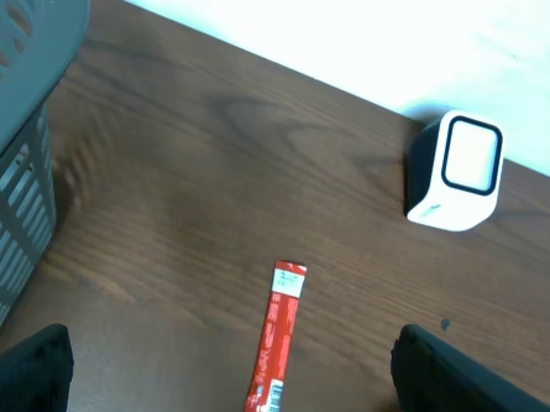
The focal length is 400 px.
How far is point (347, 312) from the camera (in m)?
0.436
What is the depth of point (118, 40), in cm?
49.3
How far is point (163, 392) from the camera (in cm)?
36.6
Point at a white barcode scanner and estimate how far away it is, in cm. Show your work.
Position in the image: (455, 161)
Endpoints: (446, 228), (461, 112)
Size in pixels = √((461 − 446)² + (228 − 112)²) = 117 px
Actual size ≈ 13.9 cm
Depth = focal length × actual size ÷ size in pixels = 400 × 13.9 ÷ 117 = 47.5 cm
